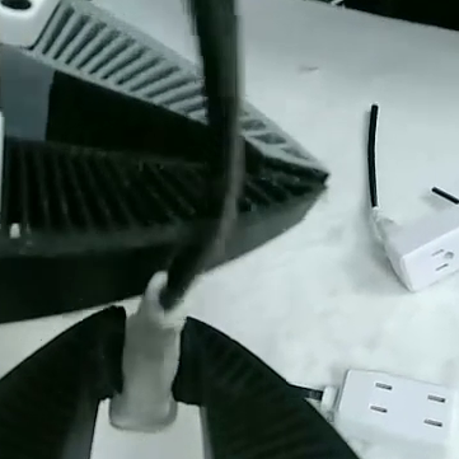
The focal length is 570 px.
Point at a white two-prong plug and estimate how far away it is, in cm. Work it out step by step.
Position in the image: (145, 360)
Edges: (123, 350), (180, 355)
Apparent size = sqrt((180 - 123)^2 + (355 - 350)^2) = 57 px
True size: about 1.2 cm
Depth = focal length * true size / apparent size = 570 * 1.2 / 57 = 12.0 cm
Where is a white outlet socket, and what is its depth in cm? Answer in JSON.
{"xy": [393, 411], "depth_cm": 26.4}
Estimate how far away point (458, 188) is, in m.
0.36
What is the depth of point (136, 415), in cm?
12.5
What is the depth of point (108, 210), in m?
0.08
